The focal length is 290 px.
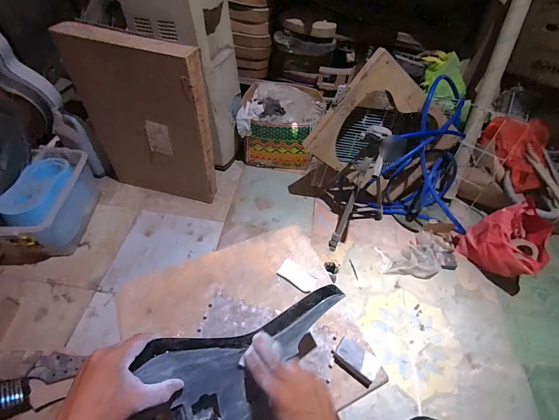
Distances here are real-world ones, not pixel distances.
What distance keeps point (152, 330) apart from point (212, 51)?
1098mm

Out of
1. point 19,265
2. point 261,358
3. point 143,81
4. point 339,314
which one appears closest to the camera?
point 261,358

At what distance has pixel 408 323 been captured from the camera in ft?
3.641

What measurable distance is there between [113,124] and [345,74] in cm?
114.0

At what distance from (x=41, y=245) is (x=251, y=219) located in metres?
0.805

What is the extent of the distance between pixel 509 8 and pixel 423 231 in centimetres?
91.0

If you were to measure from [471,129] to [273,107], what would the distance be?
0.908m

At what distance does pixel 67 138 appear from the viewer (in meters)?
1.302

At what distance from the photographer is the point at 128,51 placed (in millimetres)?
1209

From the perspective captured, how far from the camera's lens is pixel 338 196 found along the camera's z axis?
1.382 meters

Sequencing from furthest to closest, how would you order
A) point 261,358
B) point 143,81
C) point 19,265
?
point 143,81
point 19,265
point 261,358

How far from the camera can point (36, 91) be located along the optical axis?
1394 mm

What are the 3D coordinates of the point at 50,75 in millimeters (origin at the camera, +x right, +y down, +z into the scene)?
(-1274, -747, 1625)

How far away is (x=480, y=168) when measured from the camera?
1336 millimetres

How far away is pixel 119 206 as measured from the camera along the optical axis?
1345mm

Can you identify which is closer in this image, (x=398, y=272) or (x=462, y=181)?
(x=398, y=272)

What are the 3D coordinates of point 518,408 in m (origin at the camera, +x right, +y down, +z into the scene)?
(0.779, 0.646, 0.952)

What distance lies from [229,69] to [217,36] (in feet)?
0.434

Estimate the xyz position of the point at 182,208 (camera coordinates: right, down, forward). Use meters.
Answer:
(-0.451, -0.009, 1.362)

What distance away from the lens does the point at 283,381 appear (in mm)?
429

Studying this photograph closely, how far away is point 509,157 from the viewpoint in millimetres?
1280

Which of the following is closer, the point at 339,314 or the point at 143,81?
the point at 339,314

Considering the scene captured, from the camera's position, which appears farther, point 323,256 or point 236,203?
point 236,203
